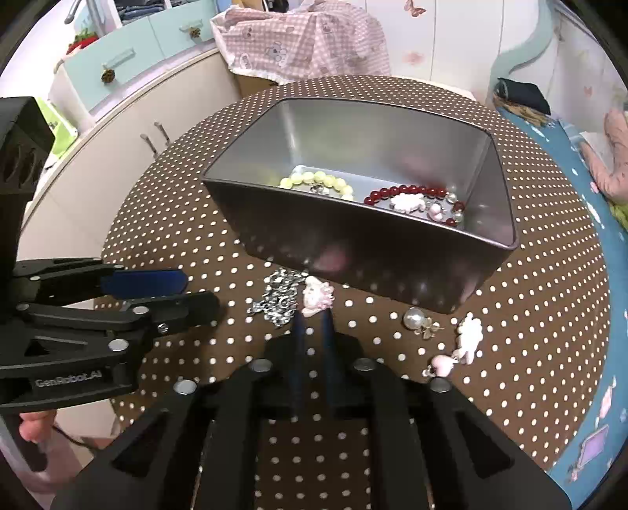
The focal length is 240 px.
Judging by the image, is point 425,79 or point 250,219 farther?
point 425,79

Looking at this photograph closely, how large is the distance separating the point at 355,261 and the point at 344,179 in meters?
0.10

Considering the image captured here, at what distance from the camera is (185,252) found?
0.576 feet

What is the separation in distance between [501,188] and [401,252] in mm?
61

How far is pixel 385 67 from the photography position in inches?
37.56

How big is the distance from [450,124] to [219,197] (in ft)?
0.47

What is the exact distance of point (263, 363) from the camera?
0.256ft

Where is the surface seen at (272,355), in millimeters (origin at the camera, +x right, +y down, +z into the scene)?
(-14, 35, 85)

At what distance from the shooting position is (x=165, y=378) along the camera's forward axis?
125 mm

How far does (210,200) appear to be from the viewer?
202mm

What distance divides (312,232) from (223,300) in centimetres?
7.9

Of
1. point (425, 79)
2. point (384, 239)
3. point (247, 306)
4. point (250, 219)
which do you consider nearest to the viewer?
point (384, 239)

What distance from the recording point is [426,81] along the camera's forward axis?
1.06 meters

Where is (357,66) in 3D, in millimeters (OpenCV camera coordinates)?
(215, -868, 813)

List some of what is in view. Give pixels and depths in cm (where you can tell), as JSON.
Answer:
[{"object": "pink checked cloth", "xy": [302, 39]}, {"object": "pink charm", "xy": [316, 299], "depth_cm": 13.5}, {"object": "grey metal tin", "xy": [377, 243], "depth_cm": 9.6}, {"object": "red bead bracelet", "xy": [419, 190]}, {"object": "silver chain", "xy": [277, 300]}]

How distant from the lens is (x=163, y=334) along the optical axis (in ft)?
0.31

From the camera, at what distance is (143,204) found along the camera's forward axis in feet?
0.73

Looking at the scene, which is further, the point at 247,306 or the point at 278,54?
the point at 278,54
